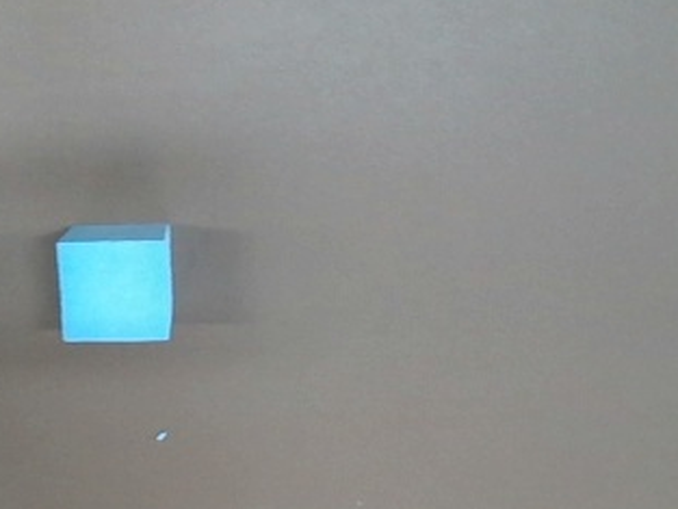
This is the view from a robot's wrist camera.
Checking: how far is the spot at pixel (x=655, y=31) from my camera right now? Measure in centimetres. Answer in JSON.
=> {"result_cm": 54.3}
How far is the spot at pixel (x=462, y=124) from me, looking through this camera? Measure in centimetres. Answer in JSON.
=> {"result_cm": 53.6}
How far from the camera would you say the spot at pixel (x=239, y=507) is? Measure in centimetres. Answer in JSON.
=> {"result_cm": 56.5}
Please compute the straight-line distance between the spot at pixel (x=254, y=202) and the spot at pixel (x=239, y=507). Measure in centimetres. Answer in JSON.
=> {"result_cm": 21.2}
i need the depth for the spot at pixel (x=284, y=105)
Measure in centimetres. Answer in JSON.
=> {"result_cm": 51.6}
